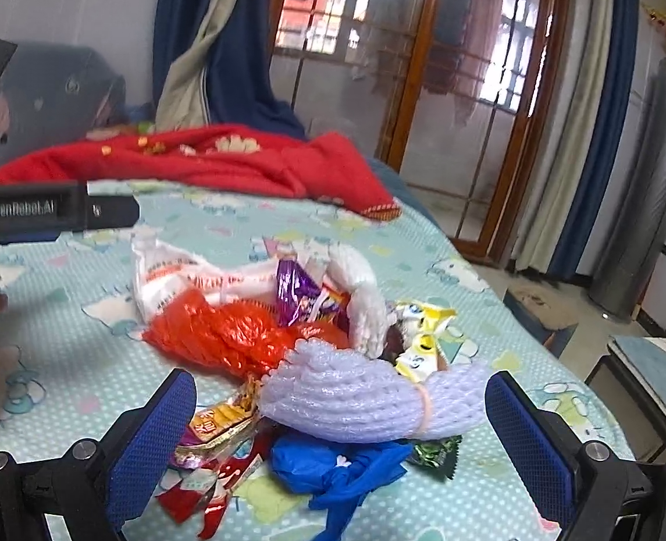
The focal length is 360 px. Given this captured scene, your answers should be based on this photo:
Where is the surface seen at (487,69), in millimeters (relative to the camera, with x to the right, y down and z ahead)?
(880, -1159, 1677)

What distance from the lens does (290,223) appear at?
0.512 metres

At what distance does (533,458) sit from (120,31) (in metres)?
2.046

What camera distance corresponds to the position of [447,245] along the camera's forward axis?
0.567 meters

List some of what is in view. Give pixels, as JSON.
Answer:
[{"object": "glass doors", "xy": [425, 39]}]

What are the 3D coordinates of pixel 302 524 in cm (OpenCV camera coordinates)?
(-1.6, 12.9, 14.8)

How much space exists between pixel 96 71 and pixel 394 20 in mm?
1518

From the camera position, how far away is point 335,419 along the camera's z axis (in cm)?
14.7

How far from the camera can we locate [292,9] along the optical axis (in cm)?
147.5

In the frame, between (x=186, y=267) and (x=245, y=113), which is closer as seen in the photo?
(x=186, y=267)

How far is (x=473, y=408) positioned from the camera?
0.180 meters

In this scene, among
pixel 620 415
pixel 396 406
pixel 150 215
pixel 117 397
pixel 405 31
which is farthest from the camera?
pixel 405 31

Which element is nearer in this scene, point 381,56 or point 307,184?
point 307,184

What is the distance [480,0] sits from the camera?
1.481 meters

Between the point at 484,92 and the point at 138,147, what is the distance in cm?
187.8

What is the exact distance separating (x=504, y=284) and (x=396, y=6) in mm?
1672

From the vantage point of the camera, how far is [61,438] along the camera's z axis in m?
0.148

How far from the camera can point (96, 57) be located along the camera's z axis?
124.6 cm
